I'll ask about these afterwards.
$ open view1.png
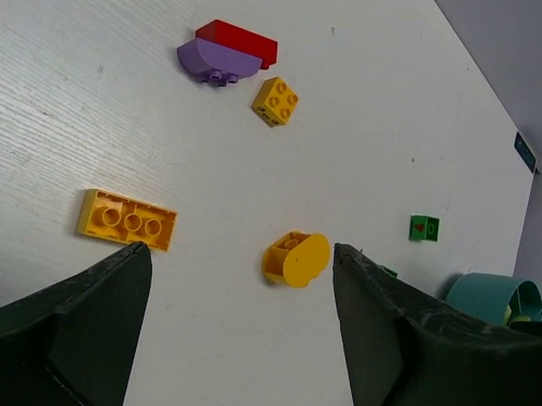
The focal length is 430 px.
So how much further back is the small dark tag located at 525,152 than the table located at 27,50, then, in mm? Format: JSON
{"result_mm": 535}

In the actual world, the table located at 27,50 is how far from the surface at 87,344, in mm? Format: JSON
{"result_mm": 251}

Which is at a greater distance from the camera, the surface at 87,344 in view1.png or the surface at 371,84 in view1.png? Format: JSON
{"result": "surface at 371,84 in view1.png"}

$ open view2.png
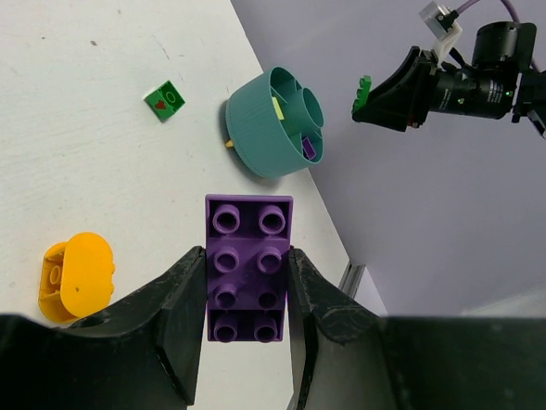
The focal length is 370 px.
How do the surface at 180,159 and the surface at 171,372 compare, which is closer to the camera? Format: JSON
{"result": "surface at 171,372"}

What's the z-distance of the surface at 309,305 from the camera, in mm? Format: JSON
{"result_mm": 87}

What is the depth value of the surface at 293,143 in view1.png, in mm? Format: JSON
{"result_mm": 425}

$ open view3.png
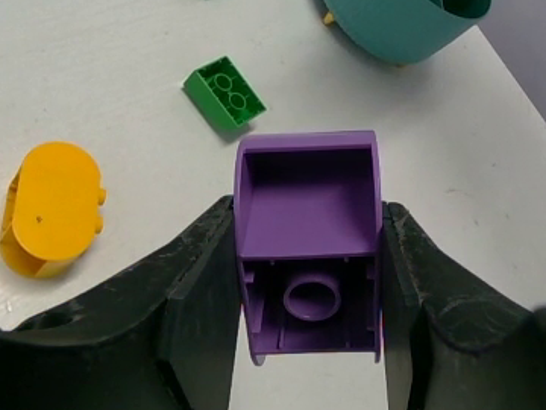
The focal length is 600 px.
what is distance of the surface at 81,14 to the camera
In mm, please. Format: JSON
{"result_mm": 389}

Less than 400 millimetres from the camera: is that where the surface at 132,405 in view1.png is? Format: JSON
{"result": true}

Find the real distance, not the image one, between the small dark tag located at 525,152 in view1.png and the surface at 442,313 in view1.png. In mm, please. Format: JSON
{"result_mm": 853}

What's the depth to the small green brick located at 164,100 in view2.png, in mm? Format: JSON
{"result_mm": 406}

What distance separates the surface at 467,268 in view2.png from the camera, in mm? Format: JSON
{"result_mm": 768}

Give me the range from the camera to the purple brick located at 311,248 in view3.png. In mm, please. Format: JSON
{"result_mm": 134}

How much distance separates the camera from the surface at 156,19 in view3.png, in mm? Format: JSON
{"result_mm": 421}

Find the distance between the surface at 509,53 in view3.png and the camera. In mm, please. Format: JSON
{"result_mm": 718}

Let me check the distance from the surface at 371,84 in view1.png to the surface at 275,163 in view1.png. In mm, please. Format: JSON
{"result_mm": 178}

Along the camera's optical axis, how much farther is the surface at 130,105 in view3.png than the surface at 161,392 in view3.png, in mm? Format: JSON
{"result_mm": 305}

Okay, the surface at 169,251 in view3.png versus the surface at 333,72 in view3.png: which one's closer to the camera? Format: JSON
{"result": "surface at 169,251 in view3.png"}

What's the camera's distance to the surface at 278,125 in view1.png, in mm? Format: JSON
{"result_mm": 411}

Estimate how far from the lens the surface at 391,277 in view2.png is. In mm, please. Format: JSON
{"result_mm": 838}

